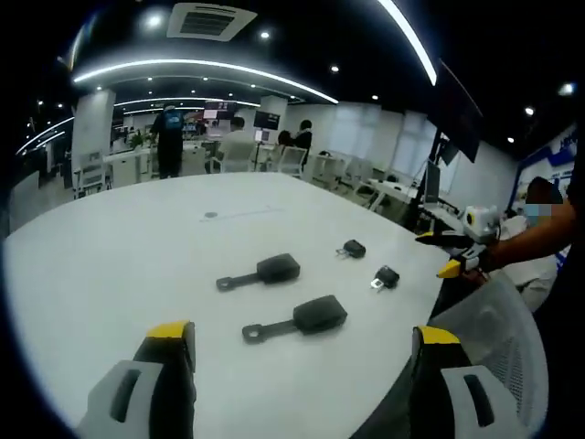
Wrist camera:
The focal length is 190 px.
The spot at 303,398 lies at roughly 17.1cm from the camera.
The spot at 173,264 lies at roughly 32.5cm from the camera.
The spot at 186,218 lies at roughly 49.8cm from the camera.
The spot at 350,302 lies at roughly 34.0cm from the camera.
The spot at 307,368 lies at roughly 21.2cm from the camera.
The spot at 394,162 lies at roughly 398.1cm from the camera.
